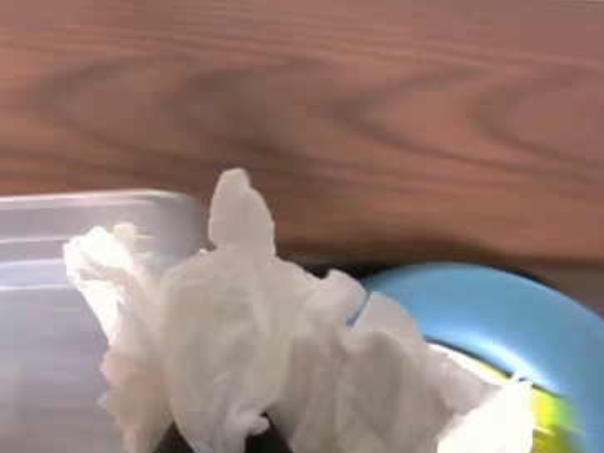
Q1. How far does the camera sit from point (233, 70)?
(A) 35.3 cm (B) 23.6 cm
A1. (A)

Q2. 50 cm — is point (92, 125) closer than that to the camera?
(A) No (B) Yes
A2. (B)

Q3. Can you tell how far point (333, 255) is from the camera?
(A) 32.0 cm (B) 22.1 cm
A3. (A)

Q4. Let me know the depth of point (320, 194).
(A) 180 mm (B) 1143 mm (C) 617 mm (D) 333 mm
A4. (D)

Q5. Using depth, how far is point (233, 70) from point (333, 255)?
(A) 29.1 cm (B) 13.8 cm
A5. (B)

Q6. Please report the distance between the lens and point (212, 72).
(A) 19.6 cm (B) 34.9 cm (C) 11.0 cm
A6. (B)

